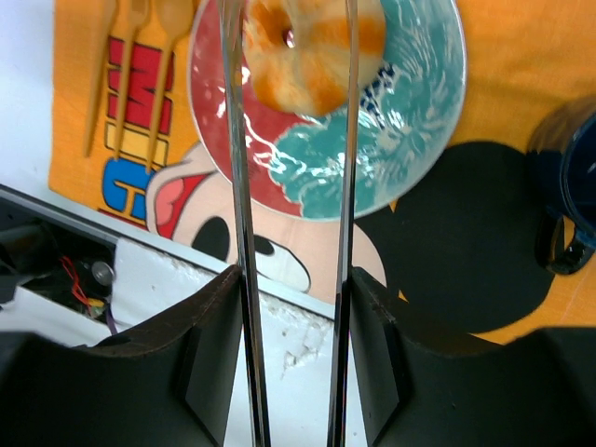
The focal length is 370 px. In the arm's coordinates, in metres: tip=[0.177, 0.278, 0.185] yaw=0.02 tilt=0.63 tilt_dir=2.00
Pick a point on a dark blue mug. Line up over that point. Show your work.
Dark blue mug: at (562, 148)
Spot straight below the gripper: (354, 193)
Gap right in the image ≈ 0.124 m
Gap up in the image ≈ 0.042 m
Image right, in the arm's axes = (cos(yaw), sin(yaw)) = (cos(0.02), sin(0.02)) = (1.000, 0.020)
Image up, in the arm's axes = (-sin(yaw), cos(yaw)) = (-0.020, 1.000)
Move = gap right × image right + gap up × image up = 0.124 × (1.000, 0.020) + 0.042 × (-0.020, 1.000) = (0.123, 0.044) m
Target = tip + move = (0.177, 0.278) + (0.123, 0.044) = (0.300, 0.322) m
Length of the move = √(0.123² + 0.044²) = 0.131 m
Lined up already (within 0.02 m)? 0.131 ≥ 0.02, so no
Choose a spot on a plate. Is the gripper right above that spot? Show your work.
Plate: at (411, 106)
Spot straight below the gripper: (354, 193)
Gap right in the image ≈ 0.040 m
Gap up in the image ≈ 0.067 m
Image right, in the arm's axes = (cos(yaw), sin(yaw)) = (cos(0.02), sin(0.02)) = (1.000, 0.020)
Image up, in the arm's axes = (-sin(yaw), cos(yaw)) = (-0.020, 1.000)
Move = gap right × image right + gap up × image up = 0.040 × (1.000, 0.020) + 0.067 × (-0.020, 1.000) = (0.039, 0.068) m
Target = tip + move = (0.177, 0.278) + (0.039, 0.068) = (0.216, 0.346) m
Length of the move = √(0.039² + 0.068²) = 0.078 m
Lined up (within 0.02 m)? 0.078 ≥ 0.02, so no
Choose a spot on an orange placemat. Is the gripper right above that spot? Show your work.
Orange placemat: at (531, 48)
Spot straight below the gripper: (354, 193)
Gap right in the image ≈ 0.118 m
Gap up in the image ≈ 0.104 m
Image right, in the arm's axes = (cos(yaw), sin(yaw)) = (cos(0.02), sin(0.02)) = (1.000, 0.020)
Image up, in the arm's axes = (-sin(yaw), cos(yaw)) = (-0.020, 1.000)
Move = gap right × image right + gap up × image up = 0.118 × (1.000, 0.020) + 0.104 × (-0.020, 1.000) = (0.116, 0.106) m
Target = tip + move = (0.177, 0.278) + (0.116, 0.106) = (0.293, 0.384) m
Length of the move = √(0.116² + 0.106²) = 0.157 m
Lined up (within 0.02 m)? 0.157 ≥ 0.02, so no
